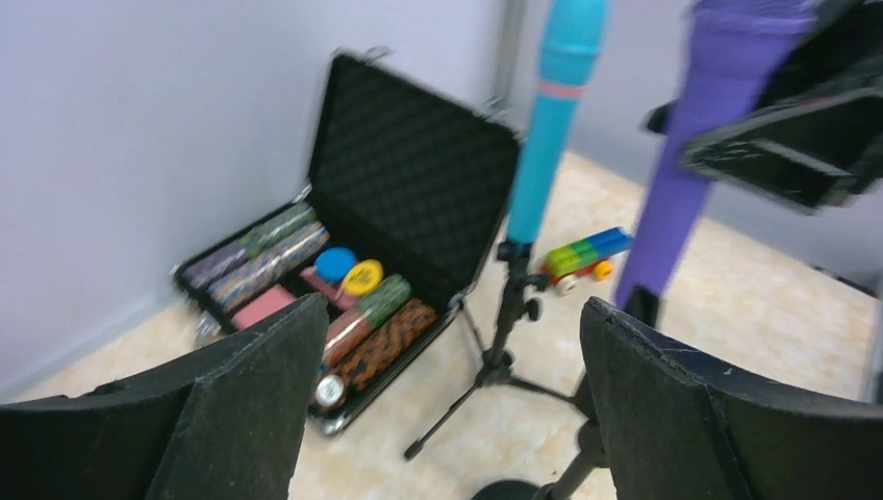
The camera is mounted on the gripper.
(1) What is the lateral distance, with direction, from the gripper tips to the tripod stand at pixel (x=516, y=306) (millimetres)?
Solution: 60 mm right.
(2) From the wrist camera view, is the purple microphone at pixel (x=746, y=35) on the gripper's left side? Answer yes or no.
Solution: No.
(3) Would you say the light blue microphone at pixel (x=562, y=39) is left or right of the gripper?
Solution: Right.
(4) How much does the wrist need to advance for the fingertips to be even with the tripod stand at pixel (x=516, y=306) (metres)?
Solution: Approx. 0.137 m.
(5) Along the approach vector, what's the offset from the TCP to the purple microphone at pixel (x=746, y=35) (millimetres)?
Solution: Approx. 116 mm.
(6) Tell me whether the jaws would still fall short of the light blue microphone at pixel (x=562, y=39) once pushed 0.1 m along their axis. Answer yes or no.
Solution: Yes.
